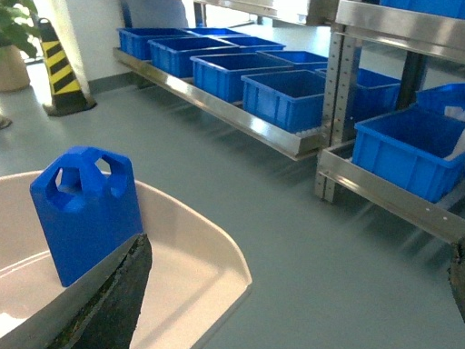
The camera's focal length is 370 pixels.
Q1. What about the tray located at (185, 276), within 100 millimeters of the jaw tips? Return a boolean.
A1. false

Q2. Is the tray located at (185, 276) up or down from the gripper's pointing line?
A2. down

